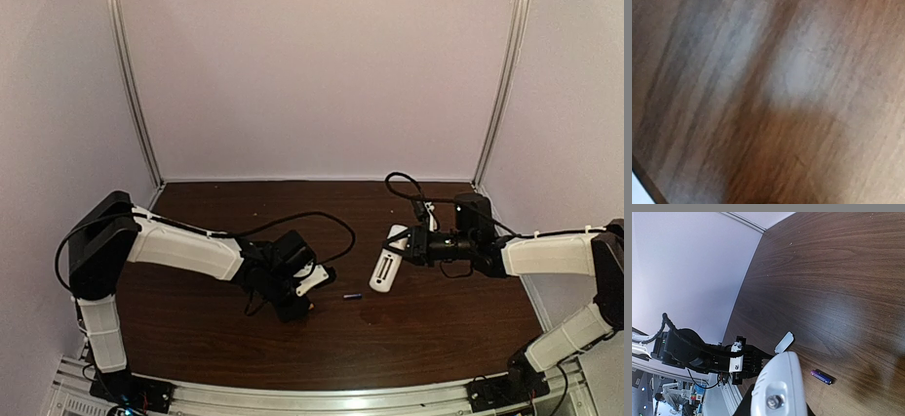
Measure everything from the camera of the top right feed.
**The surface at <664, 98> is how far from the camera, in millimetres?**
Somewhere near 95 millimetres.

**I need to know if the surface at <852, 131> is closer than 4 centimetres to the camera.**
no

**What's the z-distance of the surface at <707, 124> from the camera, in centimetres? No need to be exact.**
Somewhere near 9 centimetres.

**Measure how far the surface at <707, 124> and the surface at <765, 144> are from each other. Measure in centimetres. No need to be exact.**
The distance is about 2 centimetres.

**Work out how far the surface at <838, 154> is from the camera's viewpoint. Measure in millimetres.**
Close to 93 millimetres.

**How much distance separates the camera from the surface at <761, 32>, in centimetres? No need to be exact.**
About 9 centimetres from the camera.

